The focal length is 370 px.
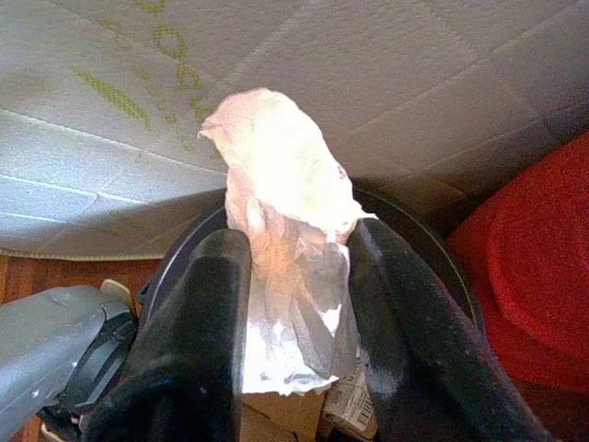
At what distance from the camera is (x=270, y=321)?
0.340ft

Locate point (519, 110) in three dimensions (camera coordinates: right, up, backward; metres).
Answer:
(0.151, 0.072, -0.242)

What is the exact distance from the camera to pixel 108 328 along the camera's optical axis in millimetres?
295

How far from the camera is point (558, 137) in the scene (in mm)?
281

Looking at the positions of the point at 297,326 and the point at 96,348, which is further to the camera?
the point at 96,348

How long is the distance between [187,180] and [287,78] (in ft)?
0.49

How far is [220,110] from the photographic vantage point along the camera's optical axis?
13.2 centimetres

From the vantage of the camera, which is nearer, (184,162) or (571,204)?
(571,204)

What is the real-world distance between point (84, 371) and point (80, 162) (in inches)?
6.02

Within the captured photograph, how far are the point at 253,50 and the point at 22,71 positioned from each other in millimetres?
110

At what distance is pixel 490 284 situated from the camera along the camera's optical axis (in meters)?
0.28

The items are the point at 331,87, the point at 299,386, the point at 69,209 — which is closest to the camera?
the point at 299,386

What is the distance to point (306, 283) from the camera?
0.10 meters

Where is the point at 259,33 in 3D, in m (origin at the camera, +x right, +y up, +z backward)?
(-0.014, 0.081, -0.159)

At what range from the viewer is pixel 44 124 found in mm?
216

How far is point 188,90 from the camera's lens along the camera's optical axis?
19.8cm

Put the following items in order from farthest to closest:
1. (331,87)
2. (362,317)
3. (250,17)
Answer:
(331,87) > (250,17) > (362,317)

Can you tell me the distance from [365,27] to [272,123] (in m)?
0.09

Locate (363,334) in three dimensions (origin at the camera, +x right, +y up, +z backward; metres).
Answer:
(0.016, -0.025, -0.082)

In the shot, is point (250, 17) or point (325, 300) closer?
point (325, 300)

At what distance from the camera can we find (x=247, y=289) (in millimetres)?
76

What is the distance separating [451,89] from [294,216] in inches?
6.62

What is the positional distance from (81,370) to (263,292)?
0.24 m
